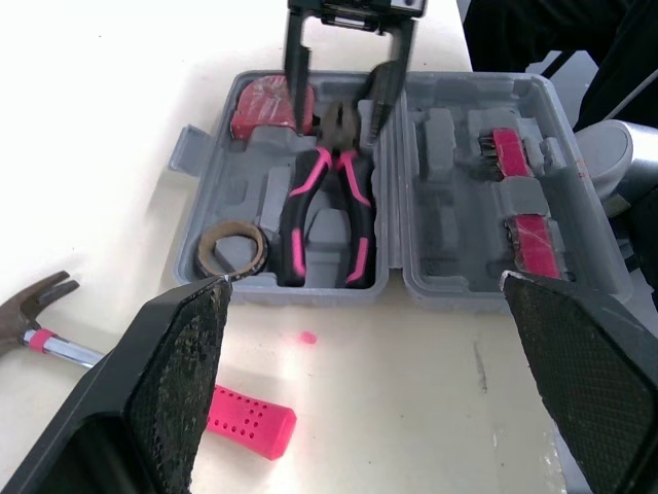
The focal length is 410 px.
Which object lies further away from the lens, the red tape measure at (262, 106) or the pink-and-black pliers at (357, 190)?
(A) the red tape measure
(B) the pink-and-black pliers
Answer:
(A) the red tape measure
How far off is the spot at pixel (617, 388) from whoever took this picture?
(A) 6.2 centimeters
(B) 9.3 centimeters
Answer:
(A) 6.2 centimeters
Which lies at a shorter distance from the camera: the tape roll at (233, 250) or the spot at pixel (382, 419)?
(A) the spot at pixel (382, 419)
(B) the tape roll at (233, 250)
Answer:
(A) the spot at pixel (382, 419)
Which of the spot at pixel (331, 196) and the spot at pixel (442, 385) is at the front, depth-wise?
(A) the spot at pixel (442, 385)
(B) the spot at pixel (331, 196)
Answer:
(A) the spot at pixel (442, 385)
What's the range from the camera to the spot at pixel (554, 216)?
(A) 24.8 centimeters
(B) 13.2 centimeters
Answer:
(A) 24.8 centimeters
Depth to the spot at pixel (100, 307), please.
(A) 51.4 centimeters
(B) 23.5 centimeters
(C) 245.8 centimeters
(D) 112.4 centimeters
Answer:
(B) 23.5 centimeters
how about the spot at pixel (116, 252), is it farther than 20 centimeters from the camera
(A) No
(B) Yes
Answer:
(B) Yes
